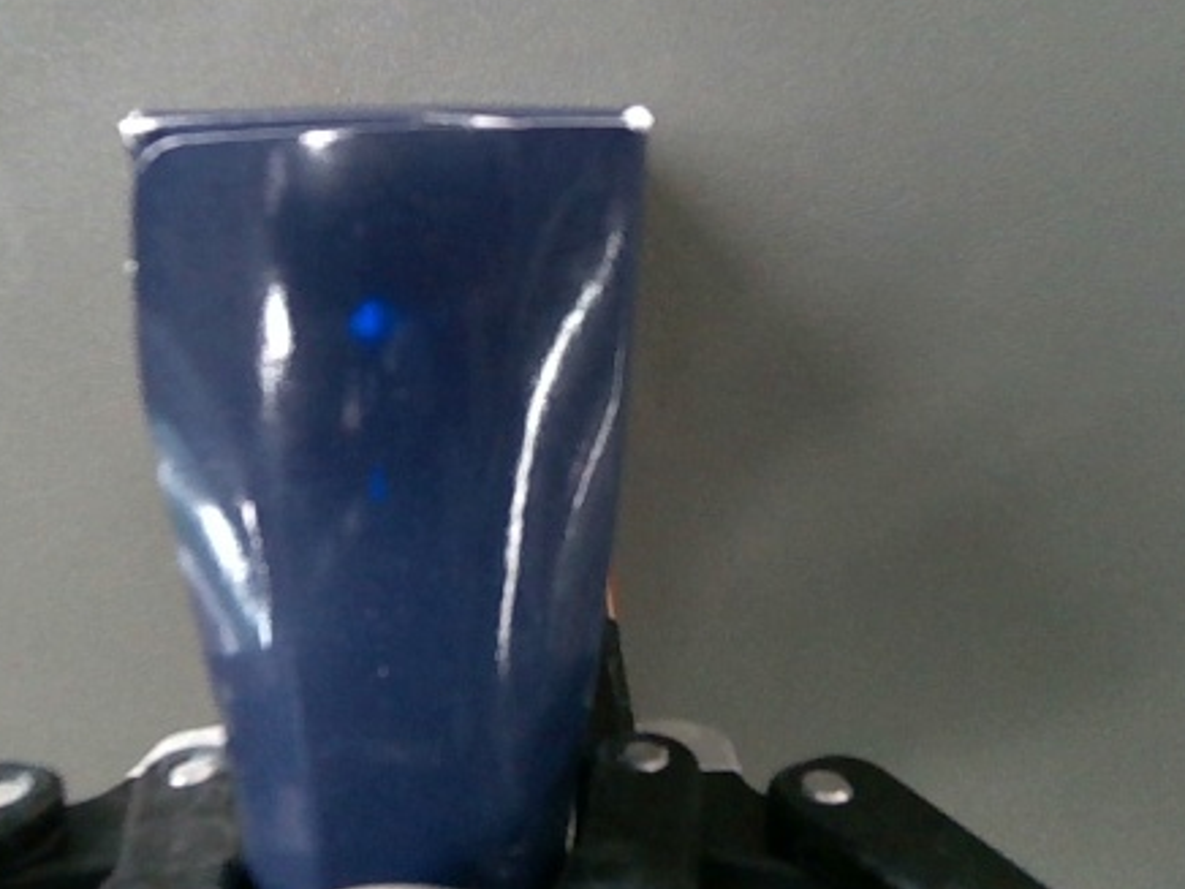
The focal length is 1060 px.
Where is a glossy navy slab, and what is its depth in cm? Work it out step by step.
Position in the image: (390, 297)
Opposite edges: (385, 112), (385, 882)
Size in pixels = 882 - 112 = 770 px
True size ≈ 6.7 cm
Distance from the camera = focal length × true size / size in pixels = 1060 × 6.7 / 770 = 9.2 cm
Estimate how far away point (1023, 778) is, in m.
0.217
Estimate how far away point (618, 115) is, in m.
0.191
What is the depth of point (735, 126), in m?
0.196
